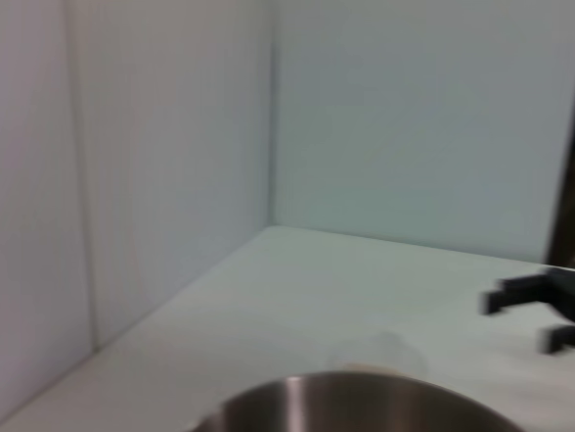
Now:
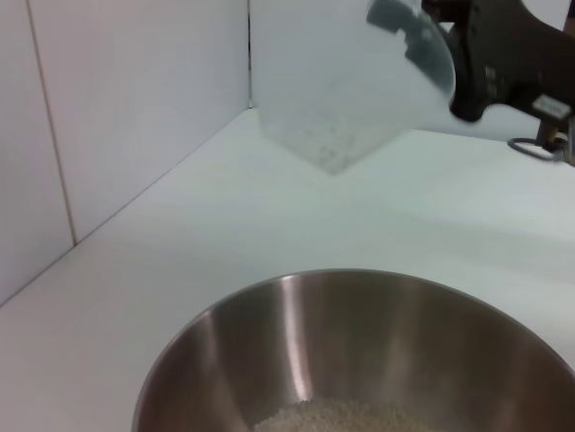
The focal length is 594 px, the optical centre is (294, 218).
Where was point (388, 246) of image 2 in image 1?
[403, 358]
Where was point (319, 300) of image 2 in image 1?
[331, 405]
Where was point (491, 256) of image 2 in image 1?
[505, 370]
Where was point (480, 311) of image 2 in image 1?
[489, 417]
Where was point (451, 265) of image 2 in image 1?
[465, 379]
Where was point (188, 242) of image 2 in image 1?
[207, 352]
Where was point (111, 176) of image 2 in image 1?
[138, 288]
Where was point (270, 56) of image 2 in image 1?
[291, 180]
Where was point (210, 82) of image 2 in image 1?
[235, 203]
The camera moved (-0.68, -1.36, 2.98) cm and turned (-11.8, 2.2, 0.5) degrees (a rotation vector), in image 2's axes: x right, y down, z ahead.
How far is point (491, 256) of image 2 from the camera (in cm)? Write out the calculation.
Match in image 1: (505, 370)
Lens distortion: small
With the camera's turn undone = (505, 370) rotated by (11.8, -2.2, -0.5) degrees = (474, 242)
Shift in x = 474 - 491 = -17 px
Pixels from centre = 474 - 294 = 180 px
Depth = (focal length · move right - pixels from centre · move ahead) / shift = (594 · (-0.68) - 180 · 2.98) / (-17) = (-403.92 - 536.4) / (-17) = -940.32 / (-17) = 55.3 cm
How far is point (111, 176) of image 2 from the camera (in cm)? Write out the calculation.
Match in image 1: (138, 288)
Lens distortion: small
With the camera's turn undone = (138, 288) rotated by (11.8, -2.2, -0.5) degrees = (114, 167)
Shift in y = 167 - 176 = -9 px, too small to triangulate
Estimated depth ≈ 58.7 cm
